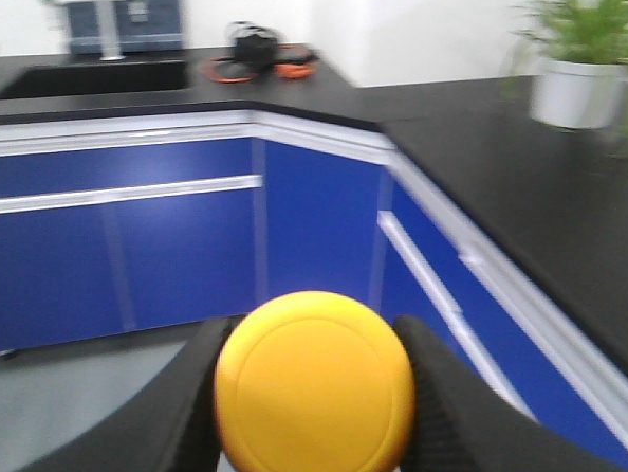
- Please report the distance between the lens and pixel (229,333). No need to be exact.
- Its depth is about 0.11 m.
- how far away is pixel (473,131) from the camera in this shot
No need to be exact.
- I'd say 1.09 m.
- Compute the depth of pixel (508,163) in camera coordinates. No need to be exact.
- That's 0.93 m.
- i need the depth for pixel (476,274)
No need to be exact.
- About 0.81 m from the camera.
